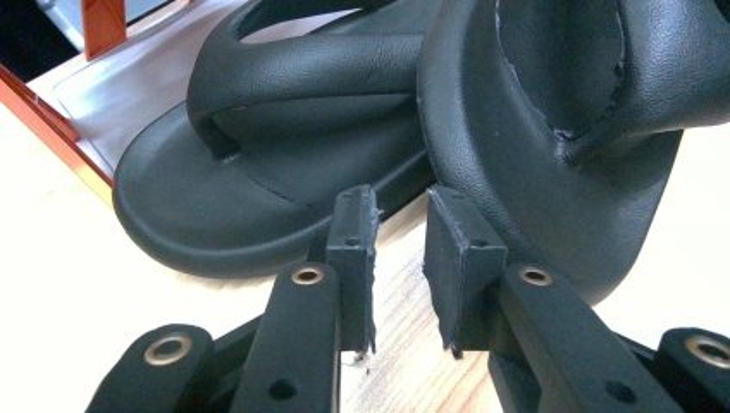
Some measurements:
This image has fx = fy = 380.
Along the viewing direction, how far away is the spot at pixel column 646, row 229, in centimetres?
Looks like 14.1 cm.
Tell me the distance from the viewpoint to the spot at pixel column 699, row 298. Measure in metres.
The depth is 0.128 m.
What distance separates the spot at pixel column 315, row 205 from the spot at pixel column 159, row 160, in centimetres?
Best guess: 8.2 cm.
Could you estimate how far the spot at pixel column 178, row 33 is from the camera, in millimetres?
Estimated at 327 mm.
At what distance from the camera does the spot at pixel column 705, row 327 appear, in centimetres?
Somewhere near 12.3 cm.
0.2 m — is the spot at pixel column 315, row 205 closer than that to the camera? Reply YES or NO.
YES
